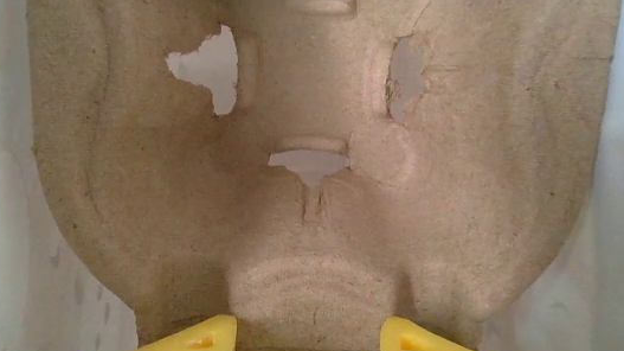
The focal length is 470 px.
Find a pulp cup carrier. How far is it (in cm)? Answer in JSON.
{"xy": [317, 231], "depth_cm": 9.9}
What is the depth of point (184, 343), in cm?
7.9
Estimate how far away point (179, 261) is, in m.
0.096
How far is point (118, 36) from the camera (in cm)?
8.5
